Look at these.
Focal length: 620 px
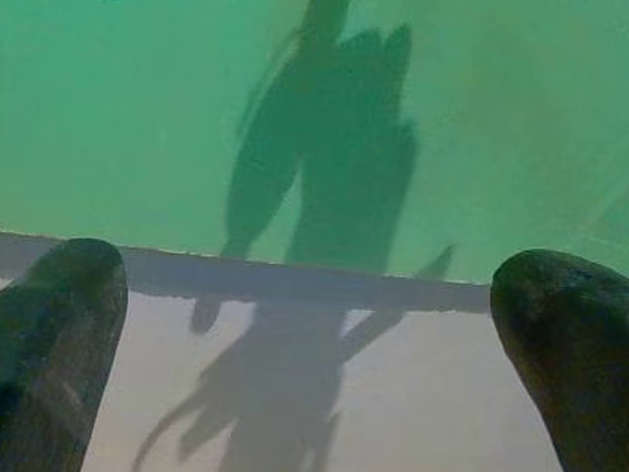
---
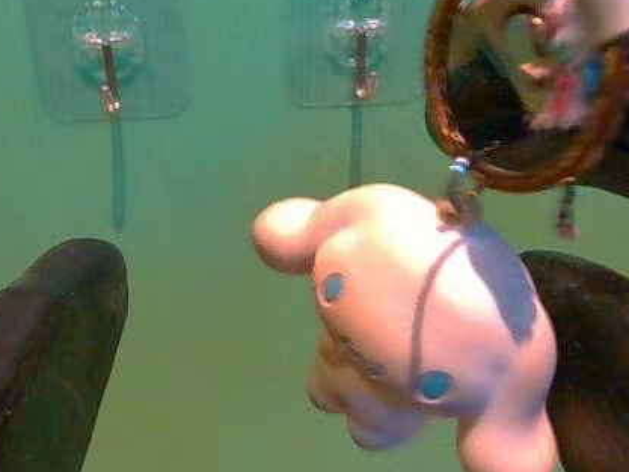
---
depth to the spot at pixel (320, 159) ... 9.7 in.
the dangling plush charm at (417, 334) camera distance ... 3.3 in.
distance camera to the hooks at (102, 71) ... 8.6 in.
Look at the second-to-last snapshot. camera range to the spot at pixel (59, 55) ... 9.0 in.
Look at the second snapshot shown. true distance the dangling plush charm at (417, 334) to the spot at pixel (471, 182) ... 1.0 in.
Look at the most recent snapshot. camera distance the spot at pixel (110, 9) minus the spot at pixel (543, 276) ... 4.7 in.
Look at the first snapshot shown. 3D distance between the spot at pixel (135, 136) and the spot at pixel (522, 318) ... 8.3 in.
